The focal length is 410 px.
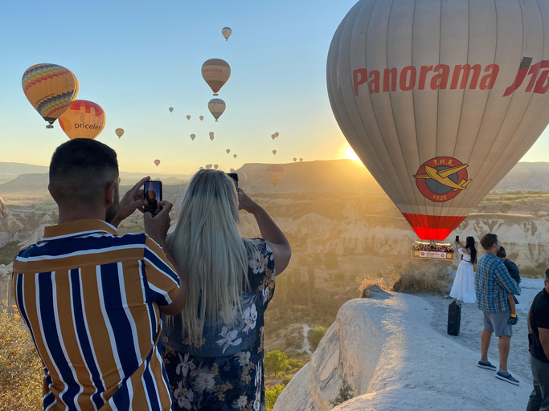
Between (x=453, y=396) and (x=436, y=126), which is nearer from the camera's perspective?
(x=453, y=396)

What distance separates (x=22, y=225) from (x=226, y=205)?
61.3 meters

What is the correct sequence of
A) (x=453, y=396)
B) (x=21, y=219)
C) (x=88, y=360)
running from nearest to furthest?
(x=88, y=360) → (x=453, y=396) → (x=21, y=219)

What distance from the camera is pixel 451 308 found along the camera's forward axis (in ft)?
25.1

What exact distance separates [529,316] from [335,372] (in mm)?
4757

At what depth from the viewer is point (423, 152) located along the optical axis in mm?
11349

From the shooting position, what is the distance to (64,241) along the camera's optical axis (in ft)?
4.55

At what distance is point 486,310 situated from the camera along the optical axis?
481cm

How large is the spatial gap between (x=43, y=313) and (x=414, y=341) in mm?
6468

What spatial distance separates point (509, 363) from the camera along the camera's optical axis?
6287 mm

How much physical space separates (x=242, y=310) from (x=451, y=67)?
10412 mm

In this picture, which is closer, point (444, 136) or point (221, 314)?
point (221, 314)

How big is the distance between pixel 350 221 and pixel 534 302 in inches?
1864

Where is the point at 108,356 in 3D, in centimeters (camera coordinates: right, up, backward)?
(-55, -50, -134)

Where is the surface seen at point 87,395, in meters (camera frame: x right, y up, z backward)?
(-0.63, -0.64, -1.37)

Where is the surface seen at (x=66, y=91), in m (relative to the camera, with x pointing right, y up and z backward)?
(-10.47, 5.76, -20.42)

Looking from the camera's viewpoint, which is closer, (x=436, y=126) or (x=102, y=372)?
(x=102, y=372)

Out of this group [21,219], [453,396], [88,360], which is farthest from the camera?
[21,219]

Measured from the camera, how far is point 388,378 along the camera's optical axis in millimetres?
5242

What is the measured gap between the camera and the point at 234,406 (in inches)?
78.4

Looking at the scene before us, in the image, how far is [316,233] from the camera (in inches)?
2047

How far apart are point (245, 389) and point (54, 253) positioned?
3.80 ft

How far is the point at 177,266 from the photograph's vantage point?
5.75ft
